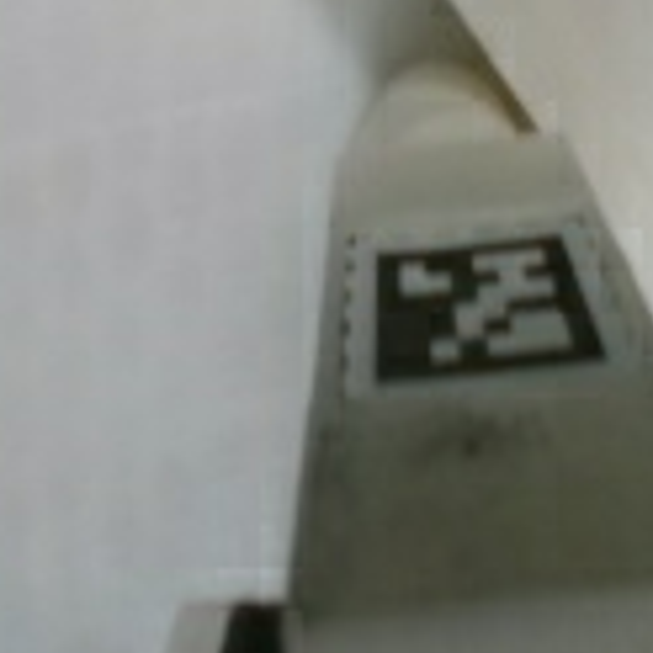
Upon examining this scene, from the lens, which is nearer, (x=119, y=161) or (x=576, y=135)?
(x=576, y=135)

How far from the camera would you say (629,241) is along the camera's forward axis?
115 mm

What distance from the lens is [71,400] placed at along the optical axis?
0.489 feet

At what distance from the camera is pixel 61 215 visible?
14.3cm

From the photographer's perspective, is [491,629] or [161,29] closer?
[491,629]

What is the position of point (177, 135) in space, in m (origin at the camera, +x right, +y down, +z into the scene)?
(-0.024, -0.018, 0.140)

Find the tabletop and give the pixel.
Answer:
(50, 220)

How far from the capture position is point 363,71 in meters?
0.137

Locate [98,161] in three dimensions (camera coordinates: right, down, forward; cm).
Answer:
(-3.6, -1.5, 14.1)

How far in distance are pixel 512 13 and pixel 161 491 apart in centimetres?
7.8

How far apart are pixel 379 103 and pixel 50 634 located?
79mm

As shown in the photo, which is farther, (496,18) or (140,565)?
(140,565)

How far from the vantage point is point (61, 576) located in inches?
6.11

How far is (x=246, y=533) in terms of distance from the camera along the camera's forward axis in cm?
15.3

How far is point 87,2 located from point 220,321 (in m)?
0.035

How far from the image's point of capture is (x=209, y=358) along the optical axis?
0.147 metres

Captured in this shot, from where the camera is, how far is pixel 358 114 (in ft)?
0.453

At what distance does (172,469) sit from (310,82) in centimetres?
4.5
